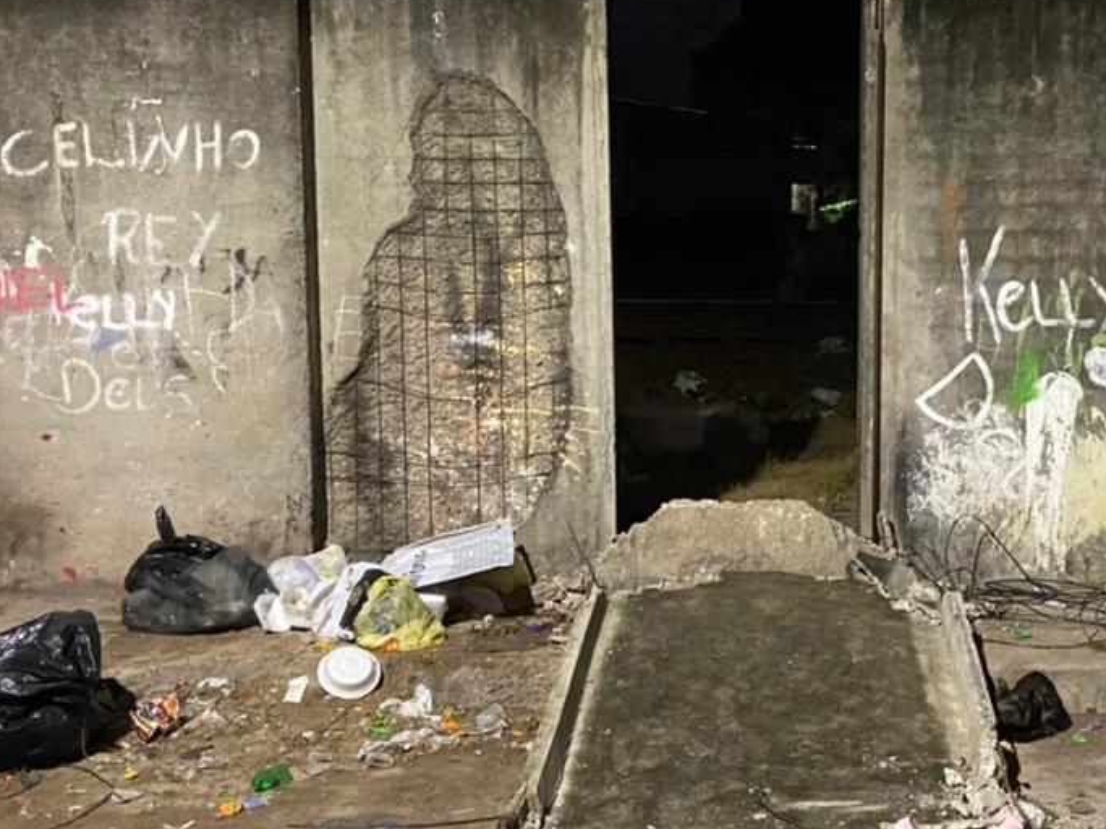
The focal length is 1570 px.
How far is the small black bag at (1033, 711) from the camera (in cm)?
608.2
